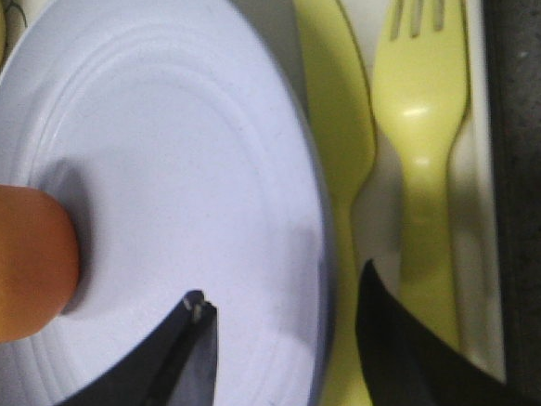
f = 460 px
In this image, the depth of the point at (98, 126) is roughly 9 inches.
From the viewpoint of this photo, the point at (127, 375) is 3 inches away.
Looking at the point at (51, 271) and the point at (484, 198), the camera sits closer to the point at (484, 198).
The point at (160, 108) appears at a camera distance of 8 inches.
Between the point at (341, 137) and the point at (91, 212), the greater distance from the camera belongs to the point at (91, 212).
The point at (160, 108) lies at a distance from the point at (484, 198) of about 5 inches.
